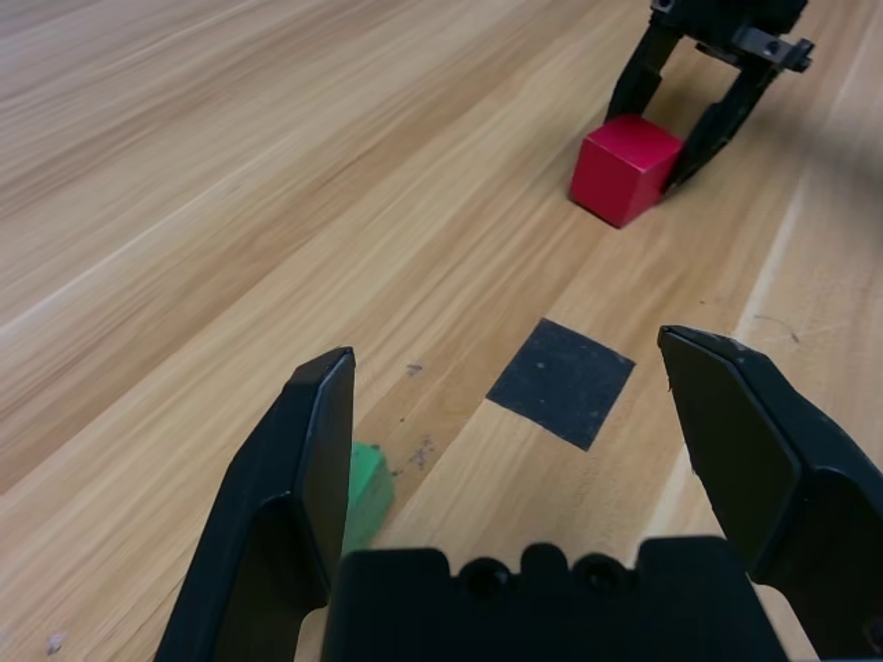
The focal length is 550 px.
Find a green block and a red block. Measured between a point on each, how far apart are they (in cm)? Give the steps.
Green block: at (373, 493), depth ≈ 19.3 cm
Red block: at (627, 157), depth ≈ 28.7 cm
Offset across the image ≈ 19.3 cm
Depth offset = 28.7 - 19.3 = 9.4 cm
Straight-line distance = √(offset across the image² + depth offset²) = √(19.3² + 9.4²) = 21.5 cm
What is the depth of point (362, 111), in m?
0.395
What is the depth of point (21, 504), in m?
0.215
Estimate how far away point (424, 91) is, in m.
0.411
